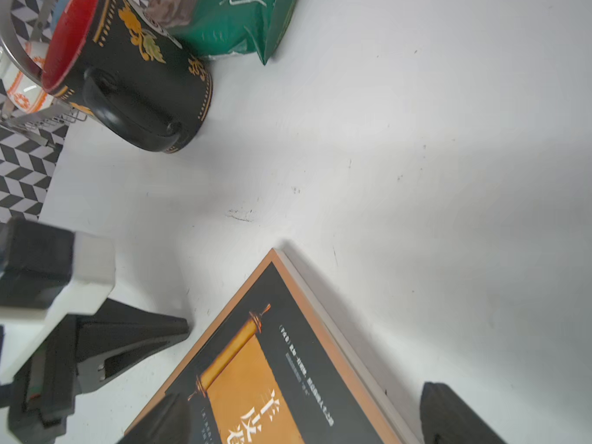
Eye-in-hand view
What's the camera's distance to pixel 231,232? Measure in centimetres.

24.5 centimeters

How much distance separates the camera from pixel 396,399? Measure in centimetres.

15.8 centimeters

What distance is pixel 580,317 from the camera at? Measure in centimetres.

13.2 centimeters

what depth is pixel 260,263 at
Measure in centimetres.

21.3 centimeters

